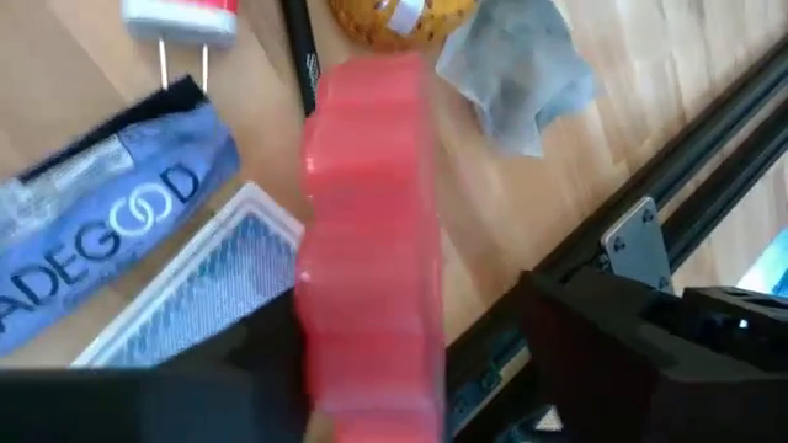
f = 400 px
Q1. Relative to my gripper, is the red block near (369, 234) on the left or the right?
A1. left

